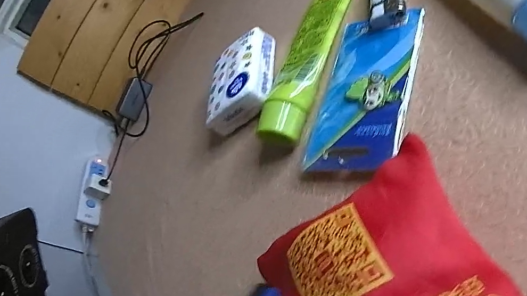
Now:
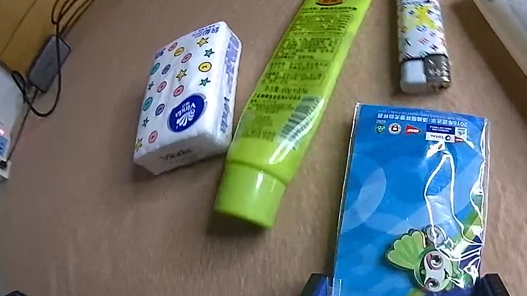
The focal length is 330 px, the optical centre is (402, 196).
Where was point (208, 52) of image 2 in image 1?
[249, 47]
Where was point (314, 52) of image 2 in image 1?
[317, 28]
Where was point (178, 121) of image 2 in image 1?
[232, 91]
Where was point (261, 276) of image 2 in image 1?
[289, 178]
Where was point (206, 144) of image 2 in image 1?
[252, 100]
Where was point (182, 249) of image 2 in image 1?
[241, 179]
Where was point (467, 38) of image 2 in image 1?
out of view
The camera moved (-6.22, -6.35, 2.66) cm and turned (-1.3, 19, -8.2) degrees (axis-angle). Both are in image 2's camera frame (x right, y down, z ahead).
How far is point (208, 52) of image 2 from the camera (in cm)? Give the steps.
Match in image 1: (249, 47)
Lens distortion: too large to triangulate
Depth ≈ 13.5 cm
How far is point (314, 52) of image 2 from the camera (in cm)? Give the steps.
Match in image 1: (317, 28)
Lens distortion: too large to triangulate
Depth ≈ 14.6 cm
